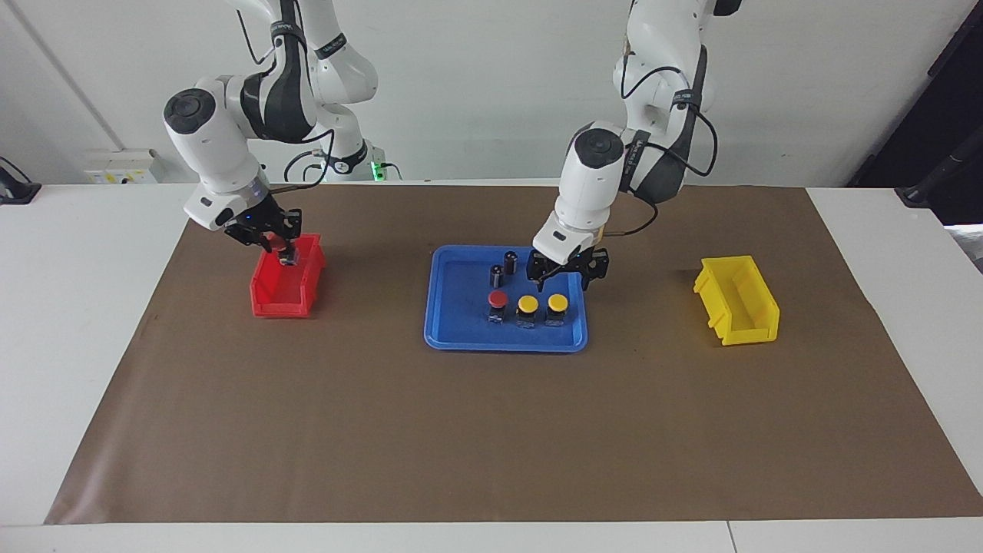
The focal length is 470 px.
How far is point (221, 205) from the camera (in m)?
0.732
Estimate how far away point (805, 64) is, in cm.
167.4
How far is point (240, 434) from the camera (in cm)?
86.0
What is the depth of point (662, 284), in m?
1.066
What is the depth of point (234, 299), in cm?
102.5
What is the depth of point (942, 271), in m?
1.125
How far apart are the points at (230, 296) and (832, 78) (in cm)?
209.1
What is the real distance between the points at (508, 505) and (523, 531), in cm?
4.6
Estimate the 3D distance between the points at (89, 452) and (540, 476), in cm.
79.9
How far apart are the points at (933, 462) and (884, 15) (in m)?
1.457
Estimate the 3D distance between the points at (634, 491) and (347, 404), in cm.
54.3
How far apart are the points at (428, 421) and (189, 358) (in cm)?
50.2
